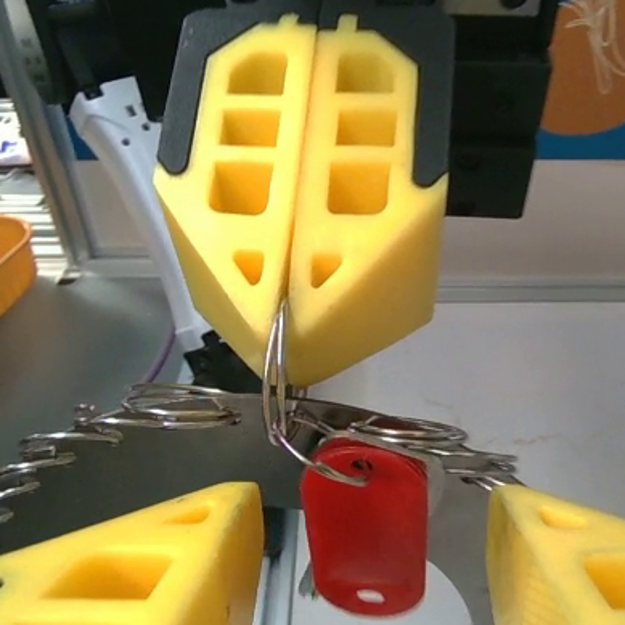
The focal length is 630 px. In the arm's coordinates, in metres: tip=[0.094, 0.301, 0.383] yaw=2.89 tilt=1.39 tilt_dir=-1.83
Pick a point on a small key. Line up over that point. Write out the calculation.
Small key: pixel (363, 526)
Going straight down, the gripper lands at: (372, 569)
Offset right in the image ≈ -0.001 m
Offset up in the image ≈ 0.005 m
Image right, in the arm's axes = (cos(yaw), sin(yaw)) = (cos(2.89), sin(2.89)) = (-0.969, 0.249)
Image up, in the arm's axes = (-sin(yaw), cos(yaw)) = (-0.249, -0.969)
Move = offset right × image right + offset up × image up = -0.001 × (-0.969, 0.249) + 0.005 × (-0.249, -0.969) = (0.000, -0.005) m
Target = tip + move = (0.094, 0.301) + (0.000, -0.005) = (0.094, 0.296) m
Distance to move = √(0.000² + (-0.005)²) = 0.005 m
Lined up already (within 0.02 m)? 0.005 < 0.02, so yes
